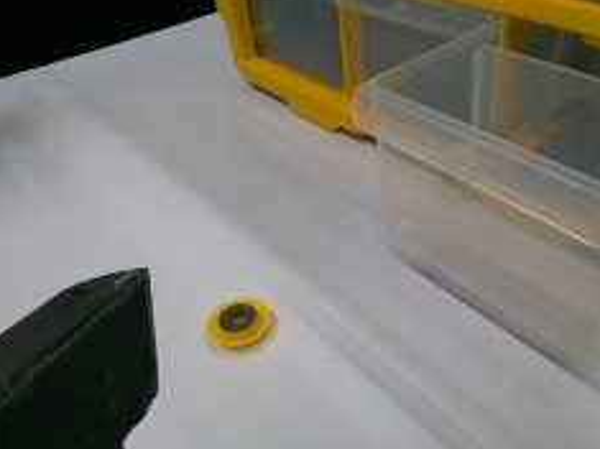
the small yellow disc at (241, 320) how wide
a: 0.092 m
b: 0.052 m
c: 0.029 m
c
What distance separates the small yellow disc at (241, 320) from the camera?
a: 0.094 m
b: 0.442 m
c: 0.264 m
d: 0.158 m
c
